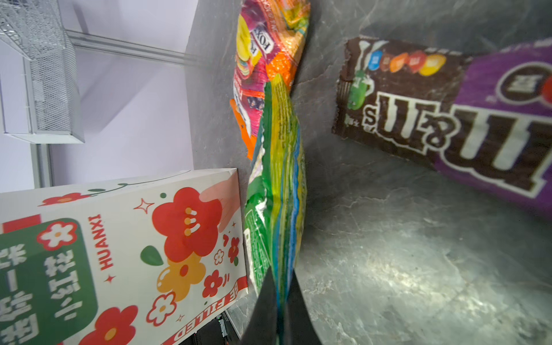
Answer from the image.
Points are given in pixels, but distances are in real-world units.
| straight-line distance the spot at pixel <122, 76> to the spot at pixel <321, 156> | 0.783 meters |
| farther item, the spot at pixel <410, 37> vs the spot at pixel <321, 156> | The spot at pixel <321, 156> |
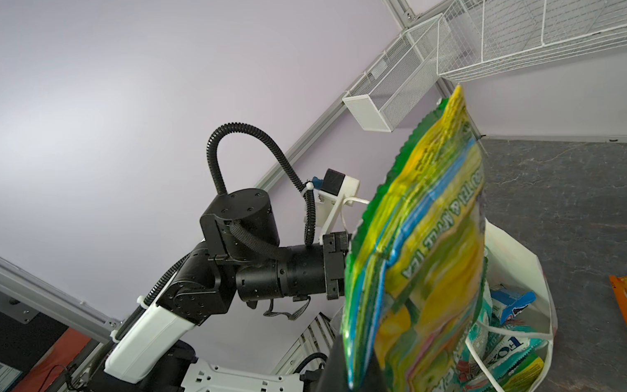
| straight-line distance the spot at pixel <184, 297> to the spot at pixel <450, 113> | 0.333 meters |
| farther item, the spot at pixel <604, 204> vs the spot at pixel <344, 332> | The spot at pixel <604, 204> |
